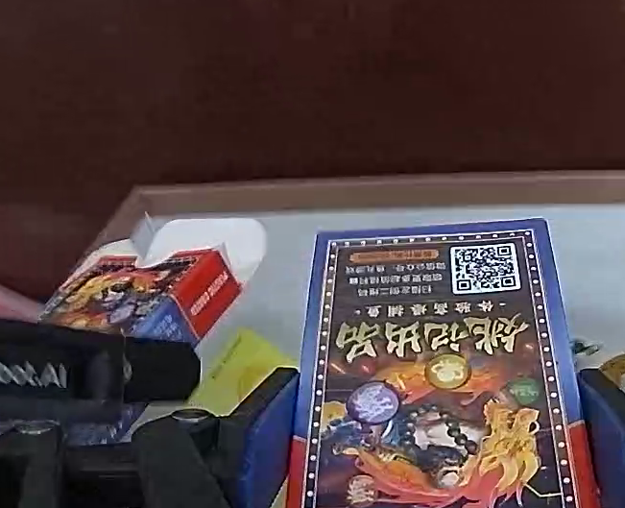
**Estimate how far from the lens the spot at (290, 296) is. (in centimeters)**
I'd say 36.7 cm.

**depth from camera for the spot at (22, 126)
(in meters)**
I'd say 0.374 m.

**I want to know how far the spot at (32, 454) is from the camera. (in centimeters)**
Estimated at 8.4 cm.

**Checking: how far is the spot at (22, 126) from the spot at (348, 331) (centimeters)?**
The distance is about 29.9 cm.

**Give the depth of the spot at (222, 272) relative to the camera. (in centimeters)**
Depth: 24.1 cm.

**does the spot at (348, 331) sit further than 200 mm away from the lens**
no

